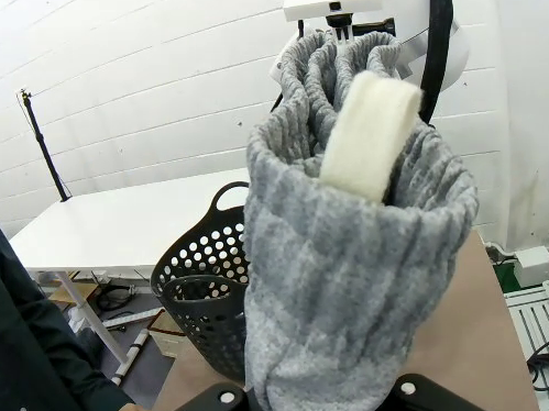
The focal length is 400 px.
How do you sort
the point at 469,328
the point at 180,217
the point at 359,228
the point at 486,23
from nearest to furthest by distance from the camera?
the point at 359,228 → the point at 469,328 → the point at 180,217 → the point at 486,23

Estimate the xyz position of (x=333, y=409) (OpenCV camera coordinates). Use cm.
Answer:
(1.3, 4.4, 7.8)

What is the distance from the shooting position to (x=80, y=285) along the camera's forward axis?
2190 millimetres

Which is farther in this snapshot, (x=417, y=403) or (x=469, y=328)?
(x=469, y=328)

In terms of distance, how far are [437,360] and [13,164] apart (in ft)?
7.955

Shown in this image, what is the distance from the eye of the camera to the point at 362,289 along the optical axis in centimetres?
7.0

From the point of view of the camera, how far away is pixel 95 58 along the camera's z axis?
170.5cm

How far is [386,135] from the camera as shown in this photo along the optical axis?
0.246 feet

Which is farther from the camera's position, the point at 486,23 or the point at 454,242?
the point at 486,23

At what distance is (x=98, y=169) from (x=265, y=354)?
2.130 meters

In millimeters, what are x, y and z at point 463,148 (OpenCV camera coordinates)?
(865, -260, 1667)

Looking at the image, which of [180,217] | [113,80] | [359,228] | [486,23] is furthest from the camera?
[113,80]

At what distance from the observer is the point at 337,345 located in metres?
0.075

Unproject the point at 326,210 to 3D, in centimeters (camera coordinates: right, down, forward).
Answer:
(0.9, 0.1, 6.7)

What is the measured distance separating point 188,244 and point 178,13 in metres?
1.329

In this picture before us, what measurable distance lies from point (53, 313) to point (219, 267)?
0.997 feet

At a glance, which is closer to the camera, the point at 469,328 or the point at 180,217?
the point at 469,328

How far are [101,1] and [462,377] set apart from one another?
76.98 inches

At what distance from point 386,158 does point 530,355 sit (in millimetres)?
752

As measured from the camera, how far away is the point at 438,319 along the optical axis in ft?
1.974

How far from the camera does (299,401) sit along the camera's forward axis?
0.263ft

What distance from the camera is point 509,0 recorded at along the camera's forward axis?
1.300m

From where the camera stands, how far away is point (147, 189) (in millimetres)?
1470
